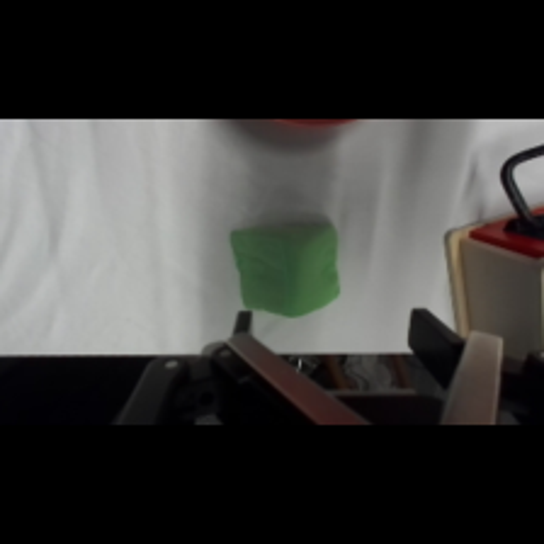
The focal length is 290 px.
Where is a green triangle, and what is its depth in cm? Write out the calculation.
Pixel: (287, 268)
Endpoints: (239, 275), (336, 265)
Size in the image = sqrt((336 - 239)**2 + (275 - 265)**2) = 98 px
Real size ~ 9.4 cm
Distance = focal length * real size / size in the image = 290 * 9.4 / 98 = 27.8 cm
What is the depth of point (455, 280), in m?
0.300
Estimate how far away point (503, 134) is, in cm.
26.5
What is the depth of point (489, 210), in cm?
28.6
